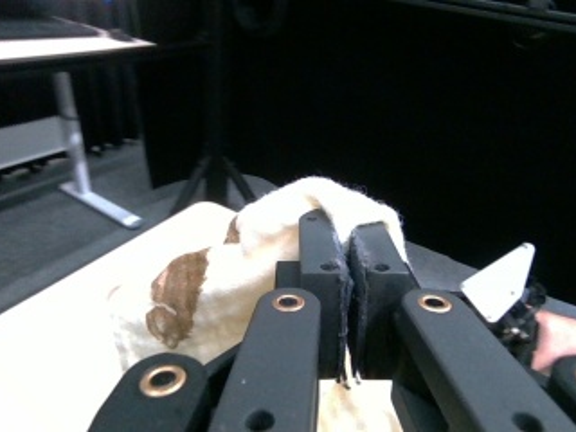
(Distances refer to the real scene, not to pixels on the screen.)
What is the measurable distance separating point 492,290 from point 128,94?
2.31 metres

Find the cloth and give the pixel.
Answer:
(218, 288)

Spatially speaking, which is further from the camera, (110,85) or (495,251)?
(110,85)

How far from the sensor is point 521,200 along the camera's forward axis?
3.668 ft

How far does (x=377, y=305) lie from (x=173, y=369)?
0.137 ft

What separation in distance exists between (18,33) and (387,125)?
3.761ft

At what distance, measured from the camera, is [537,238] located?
1.14 m

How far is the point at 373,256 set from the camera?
8.5cm

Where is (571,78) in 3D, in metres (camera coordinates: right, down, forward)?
(0.703, -0.342, 0.935)

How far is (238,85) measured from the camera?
5.010ft

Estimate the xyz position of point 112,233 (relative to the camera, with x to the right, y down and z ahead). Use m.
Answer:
(-0.743, 0.073, 1.682)

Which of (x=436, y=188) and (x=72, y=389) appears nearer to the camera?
(x=72, y=389)

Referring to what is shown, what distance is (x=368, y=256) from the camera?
8.5 centimetres

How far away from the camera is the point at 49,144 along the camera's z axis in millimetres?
1729

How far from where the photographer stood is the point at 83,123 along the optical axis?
211.7 centimetres

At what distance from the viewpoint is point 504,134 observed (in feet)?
3.51

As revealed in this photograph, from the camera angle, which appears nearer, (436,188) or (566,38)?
(566,38)

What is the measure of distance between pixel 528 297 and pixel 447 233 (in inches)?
37.04
